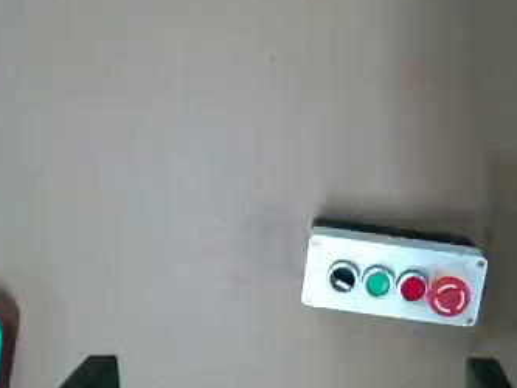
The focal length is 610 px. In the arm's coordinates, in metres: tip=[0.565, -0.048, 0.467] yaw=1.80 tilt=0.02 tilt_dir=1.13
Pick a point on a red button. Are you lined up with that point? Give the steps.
Red button: at (452, 295)
Spot straight below the gripper: (319, 158)
Offset right in the image ~ 0.121 m
Offset up in the image ~ -0.118 m
Image right, in the arm's axes = (cos(yaw), sin(yaw)) = (cos(1.80), sin(1.80)) = (-0.227, 0.974)
Image up, in the arm's axes = (-sin(yaw), cos(yaw)) = (-0.974, -0.227)
Move = offset right * image right + offset up * image up = 0.121 * (-0.227, 0.974) + (-0.118) * (-0.974, -0.227) = (0.087, 0.145) m
Target = tip + move = (0.565, -0.048) + (0.087, 0.145) = (0.652, 0.097) m
Distance to move = sqrt(0.087**2 + 0.145**2) = 0.169 m
Lined up (within 0.02 m)? 0.169 >= 0.02, so no
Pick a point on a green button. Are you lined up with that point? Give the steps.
Green button: at (379, 281)
Spot straight below the gripper: (319, 158)
Offset right in the image ~ 0.055 m
Offset up in the image ~ -0.107 m
Image right, in the arm's axes = (cos(yaw), sin(yaw)) = (cos(1.80), sin(1.80)) = (-0.227, 0.974)
Image up, in the arm's axes = (-sin(yaw), cos(yaw)) = (-0.974, -0.227)
Move = offset right * image right + offset up * image up = 0.055 * (-0.227, 0.974) + (-0.107) * (-0.974, -0.227) = (0.092, 0.078) m
Target = tip + move = (0.565, -0.048) + (0.092, 0.078) = (0.657, 0.030) m
Distance to move = sqrt(0.092**2 + 0.078**2) = 0.121 m
Lined up (within 0.02 m)? 0.121 >= 0.02, so no
